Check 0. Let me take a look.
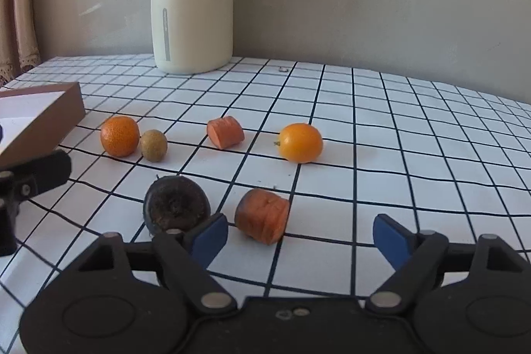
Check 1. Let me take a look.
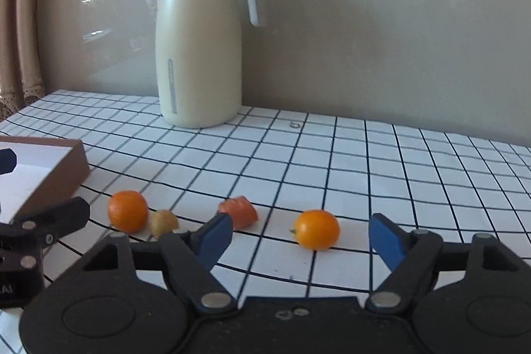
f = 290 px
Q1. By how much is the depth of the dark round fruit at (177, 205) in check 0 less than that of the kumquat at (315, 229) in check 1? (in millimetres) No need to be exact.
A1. 59

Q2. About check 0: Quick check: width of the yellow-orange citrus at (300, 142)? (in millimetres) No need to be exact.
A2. 38

